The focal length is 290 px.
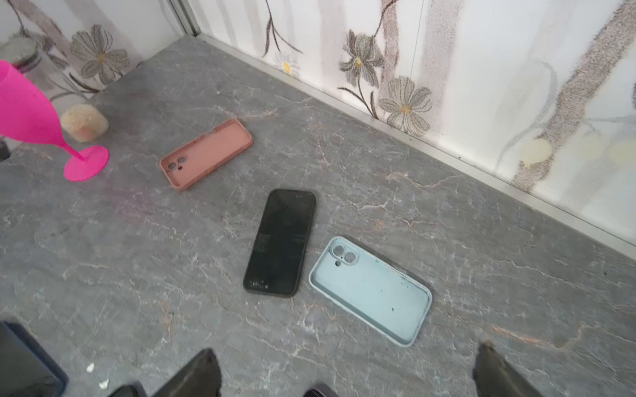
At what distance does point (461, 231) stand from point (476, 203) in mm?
52

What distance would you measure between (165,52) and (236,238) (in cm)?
51.9

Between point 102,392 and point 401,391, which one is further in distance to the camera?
point 102,392

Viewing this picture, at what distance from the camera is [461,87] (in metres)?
0.406

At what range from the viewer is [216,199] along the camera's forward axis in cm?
48.4

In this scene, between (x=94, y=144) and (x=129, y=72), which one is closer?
(x=94, y=144)

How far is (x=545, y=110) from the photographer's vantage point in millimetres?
349

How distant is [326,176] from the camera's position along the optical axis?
477 mm

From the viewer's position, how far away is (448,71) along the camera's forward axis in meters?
0.405

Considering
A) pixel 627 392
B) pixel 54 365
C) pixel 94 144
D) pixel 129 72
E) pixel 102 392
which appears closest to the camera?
pixel 627 392

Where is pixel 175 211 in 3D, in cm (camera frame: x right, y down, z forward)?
(-22.2, 1.9, 48.5)

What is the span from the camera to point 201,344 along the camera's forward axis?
376 mm

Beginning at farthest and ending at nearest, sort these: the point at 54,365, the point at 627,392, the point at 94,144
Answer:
1. the point at 94,144
2. the point at 54,365
3. the point at 627,392

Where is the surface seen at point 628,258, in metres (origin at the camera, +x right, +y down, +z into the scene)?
(0.407, 0.074, 0.347)

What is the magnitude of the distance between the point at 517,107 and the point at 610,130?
4.03 inches

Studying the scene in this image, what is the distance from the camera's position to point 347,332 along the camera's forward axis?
0.356 metres

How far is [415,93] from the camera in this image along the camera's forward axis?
0.464m

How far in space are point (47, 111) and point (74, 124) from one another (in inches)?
4.30

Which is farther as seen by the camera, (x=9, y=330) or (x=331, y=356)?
(x=9, y=330)

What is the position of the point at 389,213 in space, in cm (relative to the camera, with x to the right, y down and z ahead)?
(10.9, 2.1, 42.7)

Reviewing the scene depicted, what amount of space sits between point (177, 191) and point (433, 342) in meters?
0.437

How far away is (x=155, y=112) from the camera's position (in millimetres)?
613

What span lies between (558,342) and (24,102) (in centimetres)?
74.3
